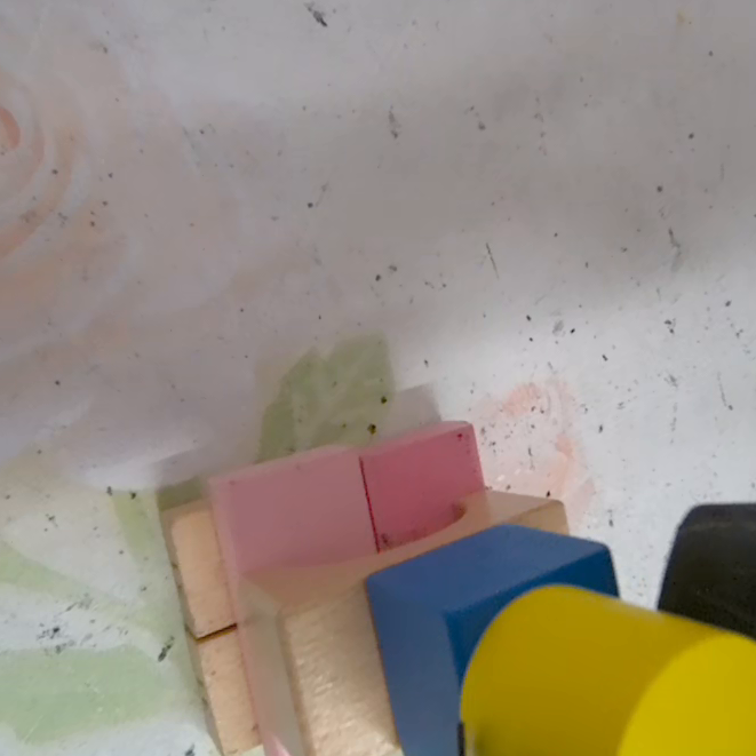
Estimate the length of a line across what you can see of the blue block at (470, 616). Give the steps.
True size ≈ 3.7 cm
Edges: (394, 720), (535, 530)
Size in pixels = √((535 − 394)² + (720 − 530)²) = 237 px
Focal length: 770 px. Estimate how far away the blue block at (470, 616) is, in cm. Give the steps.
Distance = focal length × true size / size in pixels = 770 × 3.7 / 237 = 12.0 cm
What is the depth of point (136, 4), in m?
0.17
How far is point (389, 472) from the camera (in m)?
0.17
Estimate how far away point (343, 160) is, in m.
0.20
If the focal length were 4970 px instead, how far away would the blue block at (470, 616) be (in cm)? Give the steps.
Distance = focal length × true size / size in pixels = 4970 × 3.7 / 237 = 77.6 cm
